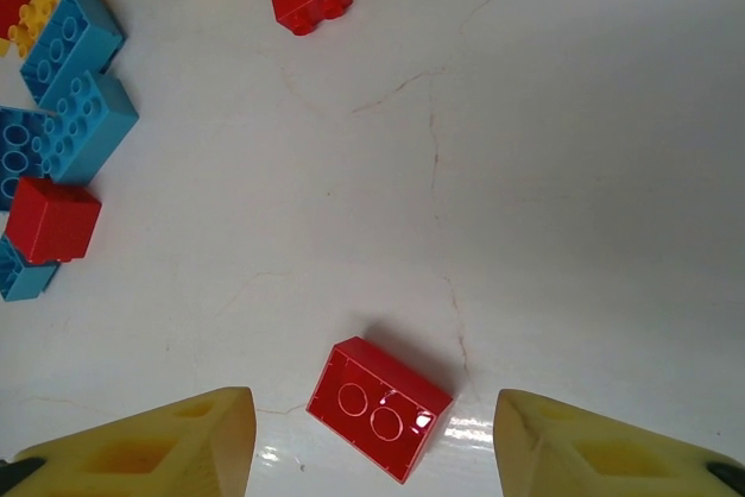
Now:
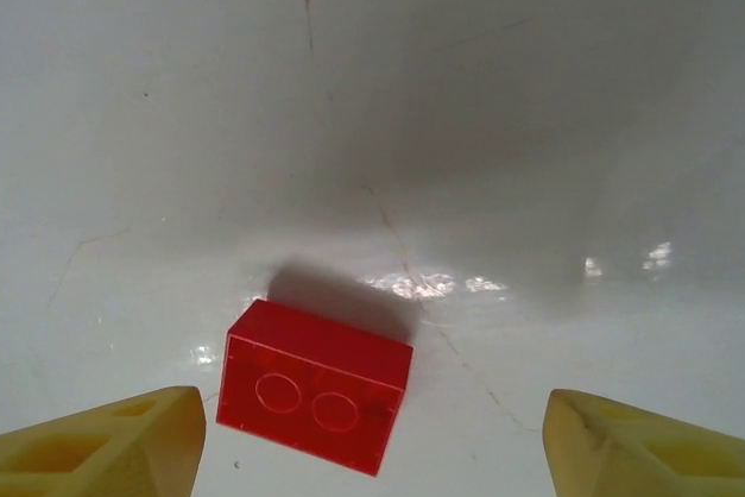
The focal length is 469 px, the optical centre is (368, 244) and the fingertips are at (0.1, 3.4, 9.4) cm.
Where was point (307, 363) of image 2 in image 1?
[377, 381]
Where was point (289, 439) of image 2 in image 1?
[350, 436]
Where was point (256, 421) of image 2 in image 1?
[332, 417]
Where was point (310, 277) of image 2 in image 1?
[395, 331]
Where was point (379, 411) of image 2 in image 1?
[416, 432]
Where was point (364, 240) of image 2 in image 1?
[436, 314]
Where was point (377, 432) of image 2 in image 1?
[411, 446]
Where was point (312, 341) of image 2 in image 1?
[385, 370]
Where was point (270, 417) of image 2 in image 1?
[342, 416]
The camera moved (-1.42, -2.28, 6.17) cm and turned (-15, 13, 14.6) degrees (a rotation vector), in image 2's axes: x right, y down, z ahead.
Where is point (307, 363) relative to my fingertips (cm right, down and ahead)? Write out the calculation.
Same point in image 1: (377, 381)
Lens distortion: small
With the camera's turn undone = (377, 381) rotated by (15, -13, -14.6) degrees = (290, 263)
Shift in y = 263 − 363 = -100 px
Pixels from centre = 263 − 244 = 19 px
Depth = (focal length × move down − pixels from centre × move ahead) ÷ shift = (469 × (-2.28) − 19 × 6.17) ÷ (-100) = (-1069.32 − 117.23) ÷ (-100) = -1186.55 ÷ (-100) = 11.9 cm
Right of the camera = (x − centre x) × depth ÷ focal length = (307 − 368) × 11.9 ÷ 469 = -1.5 cm
Down from the camera = (y − centre y) × depth ÷ focal length = (363 − 244) × 11.9 ÷ 469 = 3.0 cm
Offset = (right, down, depth) − fingertips = (-1.5, 3.0, 11.9) − (0.1, 3.4, 9.4) = (-1.6, -0.4, 2.5) cm
Is that point where the fingertips would close? no
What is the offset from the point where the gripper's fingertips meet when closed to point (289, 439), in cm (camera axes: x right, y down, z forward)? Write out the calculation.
Same point in image 1: (350, 436)
Lens distortion: small
With the camera's turn undone = (350, 436) rotated by (15, -13, -14.6) degrees = (279, 319)
Shift in y = 319 − 439 = -120 px
Pixels from centre = 319 − 244 = 75 px
Depth = (focal length × move down − pixels from centre × move ahead) ÷ shift = (469 × (-2.28) − 75 × 6.17) ÷ (-120) = (-1069.32 − 462.75) ÷ (-120) = -1532.07 ÷ (-120) = 12.8 cm
Right of the camera = (x − centre x) × depth ÷ focal length = (289 − 368) × 12.8 ÷ 469 = -2.2 cm
Down from the camera = (y − centre y) × depth ÷ focal length = (439 − 244) × 12.8 ÷ 469 = 5.3 cm
Offset = (right, down, depth) − fingertips = (-2.2, 5.3, 12.8) − (0.1, 3.4, 9.4) = (-2.3, 1.9, 3.4) cm
Is that point where the fingertips would close? no
